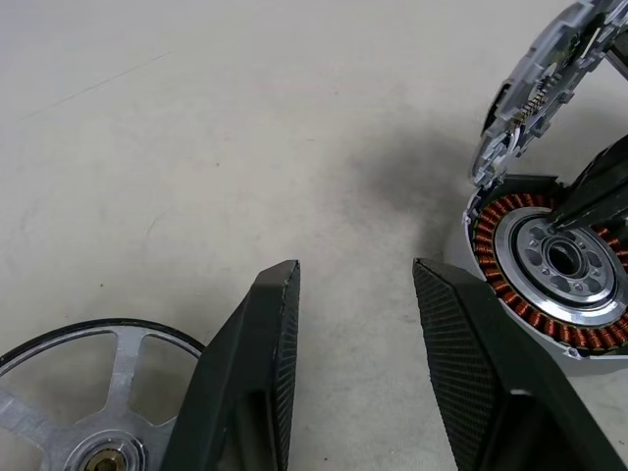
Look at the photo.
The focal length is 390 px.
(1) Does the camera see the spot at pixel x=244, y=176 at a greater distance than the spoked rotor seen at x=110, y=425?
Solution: Yes
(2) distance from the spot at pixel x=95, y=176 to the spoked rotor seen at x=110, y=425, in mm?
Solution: Straight line: 120 millimetres.
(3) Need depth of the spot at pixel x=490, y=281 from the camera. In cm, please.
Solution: 16.0 centimetres or so.
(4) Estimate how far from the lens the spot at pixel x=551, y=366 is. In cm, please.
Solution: Depth: 6.2 centimetres.
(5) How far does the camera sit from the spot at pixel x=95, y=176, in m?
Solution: The camera is 0.187 metres from the spot at pixel x=95, y=176.
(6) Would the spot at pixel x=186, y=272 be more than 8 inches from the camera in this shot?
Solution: No
